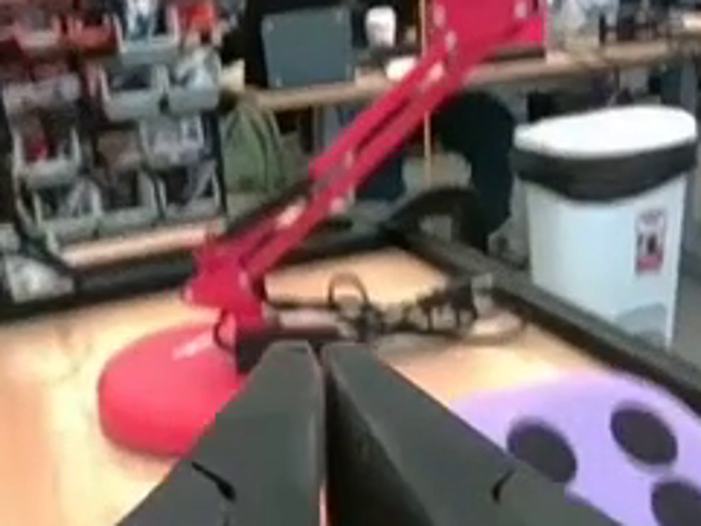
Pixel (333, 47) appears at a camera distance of 2.25 m.
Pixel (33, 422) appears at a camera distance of 0.55 m.
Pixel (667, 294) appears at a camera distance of 2.41 m.
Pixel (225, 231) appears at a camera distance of 0.55 m.
